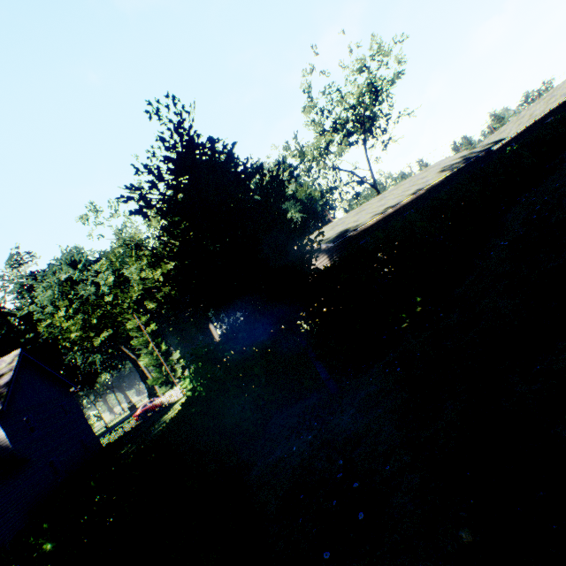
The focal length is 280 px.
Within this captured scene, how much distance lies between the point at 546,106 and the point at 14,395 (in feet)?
209

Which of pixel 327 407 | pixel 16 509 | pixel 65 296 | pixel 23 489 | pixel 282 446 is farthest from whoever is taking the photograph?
pixel 65 296

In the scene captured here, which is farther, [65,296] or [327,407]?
[65,296]

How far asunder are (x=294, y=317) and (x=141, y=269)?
54980 millimetres

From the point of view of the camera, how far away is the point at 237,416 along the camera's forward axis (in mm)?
7910

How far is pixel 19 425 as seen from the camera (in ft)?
62.6

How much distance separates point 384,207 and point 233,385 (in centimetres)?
1919

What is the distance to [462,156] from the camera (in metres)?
27.5

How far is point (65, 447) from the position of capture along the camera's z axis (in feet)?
72.3

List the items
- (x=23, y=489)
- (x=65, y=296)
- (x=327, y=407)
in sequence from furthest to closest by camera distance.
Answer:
(x=65, y=296), (x=23, y=489), (x=327, y=407)

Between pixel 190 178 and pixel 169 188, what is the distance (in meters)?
0.66

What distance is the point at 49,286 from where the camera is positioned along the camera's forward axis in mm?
50656

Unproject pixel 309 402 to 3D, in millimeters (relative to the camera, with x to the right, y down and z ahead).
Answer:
(789, 3626, 8562)

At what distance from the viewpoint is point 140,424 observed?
3238 centimetres

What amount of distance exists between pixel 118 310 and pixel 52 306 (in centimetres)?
1334

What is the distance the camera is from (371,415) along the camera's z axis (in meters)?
5.90

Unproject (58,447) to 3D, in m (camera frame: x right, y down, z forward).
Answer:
(-16.95, 12.47, 21.39)

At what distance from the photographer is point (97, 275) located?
55.5m

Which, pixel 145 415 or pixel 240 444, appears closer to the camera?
pixel 240 444

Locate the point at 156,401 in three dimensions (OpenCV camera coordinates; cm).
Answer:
(-1491, 1387, 3325)

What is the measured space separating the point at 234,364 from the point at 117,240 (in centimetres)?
2692

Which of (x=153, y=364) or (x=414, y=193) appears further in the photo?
(x=153, y=364)

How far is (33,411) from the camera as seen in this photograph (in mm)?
21094
